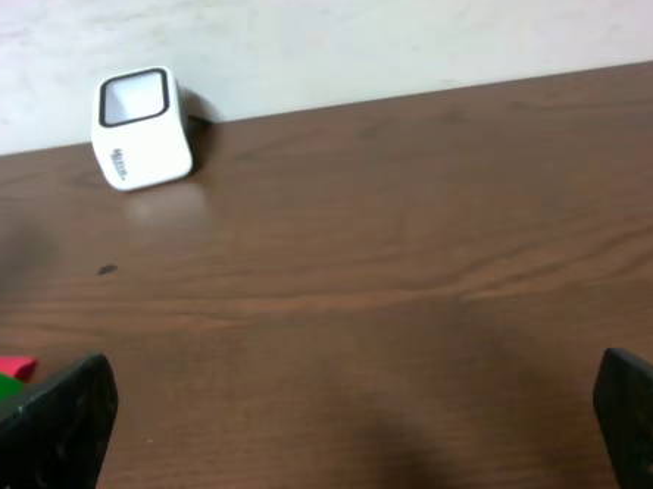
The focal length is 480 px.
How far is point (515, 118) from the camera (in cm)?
48.9
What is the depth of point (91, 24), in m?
0.535
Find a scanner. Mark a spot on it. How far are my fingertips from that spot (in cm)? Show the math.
Where the fingertips would meet: pixel (347, 397), depth ≈ 9.5 cm
Scanner: pixel (143, 128), depth ≈ 46.0 cm
Forward = object depth − fingertip depth = 46.0 − 9.5 = 36.5 cm
Right of the fingertips ≈ -19.8 cm
Down from the fingertips ≈ -12.6 cm
Distance = √(forward² + right² + down²) = √(36.5² + (-19.8)² + (-12.6)²) = 43.4 cm
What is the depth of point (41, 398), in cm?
7.3
